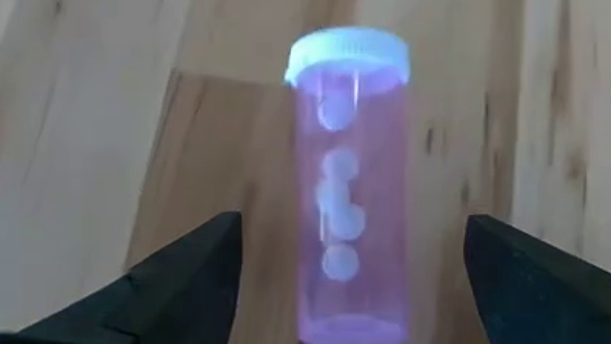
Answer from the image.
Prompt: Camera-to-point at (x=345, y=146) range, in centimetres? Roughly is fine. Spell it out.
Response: Twelve centimetres

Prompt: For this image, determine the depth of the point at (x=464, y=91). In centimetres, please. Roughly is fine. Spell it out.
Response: Thirteen centimetres

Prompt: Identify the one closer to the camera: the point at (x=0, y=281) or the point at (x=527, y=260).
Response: The point at (x=527, y=260)

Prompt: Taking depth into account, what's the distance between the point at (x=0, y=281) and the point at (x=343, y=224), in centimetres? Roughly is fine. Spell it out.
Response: Eight centimetres

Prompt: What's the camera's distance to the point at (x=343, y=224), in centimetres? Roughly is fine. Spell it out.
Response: Twelve centimetres

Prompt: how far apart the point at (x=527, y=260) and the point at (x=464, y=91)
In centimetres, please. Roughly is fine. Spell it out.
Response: Six centimetres

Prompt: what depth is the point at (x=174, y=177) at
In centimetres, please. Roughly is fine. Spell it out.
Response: Twelve centimetres

